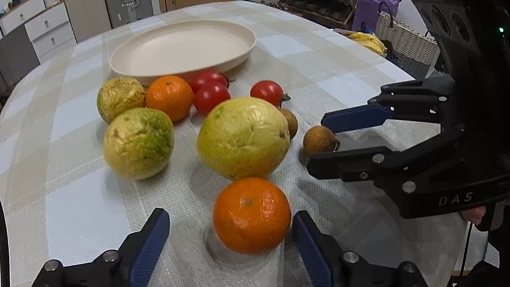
(1) On the screen, to get to the plate near x=186, y=48, which vertical direction does the big yellow fruit near x=244, y=139 need to take?
Solution: up
(2) Considering only width, is the big yellow fruit near x=244, y=139 narrow enough to pass between fingers opened to 4 centimetres?
Solution: nope
(3) The big yellow fruit near x=244, y=139 stays put while the plate near x=186, y=48 is moved to it. Is that move closer to the camera or farther from the camera?
Solution: closer
